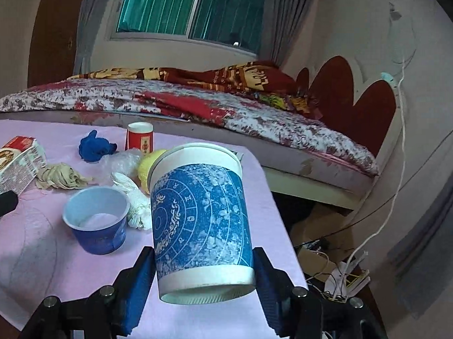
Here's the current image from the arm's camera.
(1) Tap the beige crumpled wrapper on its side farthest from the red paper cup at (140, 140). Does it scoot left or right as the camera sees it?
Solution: Right
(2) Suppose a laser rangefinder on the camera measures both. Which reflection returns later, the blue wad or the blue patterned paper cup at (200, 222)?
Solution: The blue wad
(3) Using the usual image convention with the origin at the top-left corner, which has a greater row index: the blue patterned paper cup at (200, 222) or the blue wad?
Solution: The blue patterned paper cup
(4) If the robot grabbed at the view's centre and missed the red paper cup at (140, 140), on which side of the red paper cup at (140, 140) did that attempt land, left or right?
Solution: Right
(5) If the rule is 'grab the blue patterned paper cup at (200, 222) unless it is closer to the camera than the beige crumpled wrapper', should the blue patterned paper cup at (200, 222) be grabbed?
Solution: No
